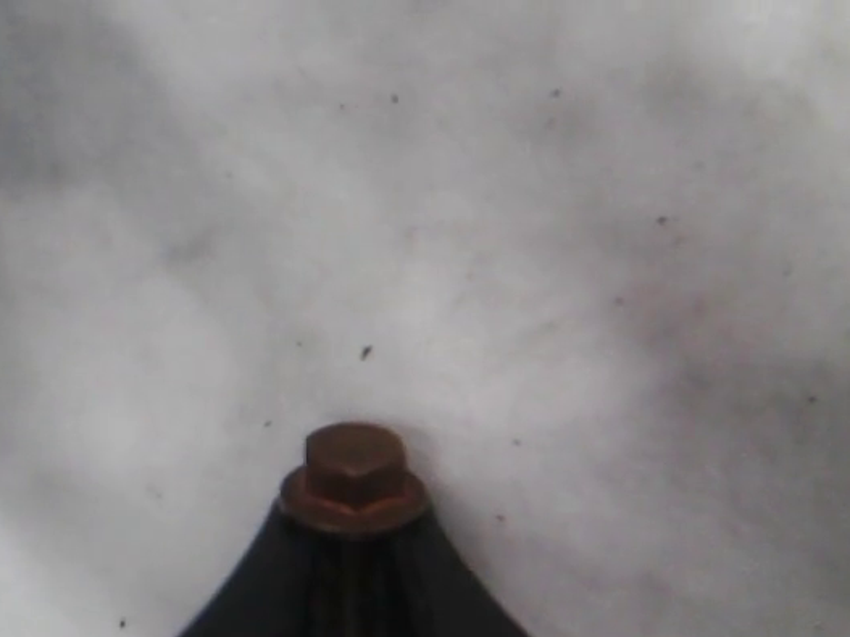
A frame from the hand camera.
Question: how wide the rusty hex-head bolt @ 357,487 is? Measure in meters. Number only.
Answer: 0.018

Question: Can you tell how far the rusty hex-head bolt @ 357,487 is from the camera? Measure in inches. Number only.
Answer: 4.1

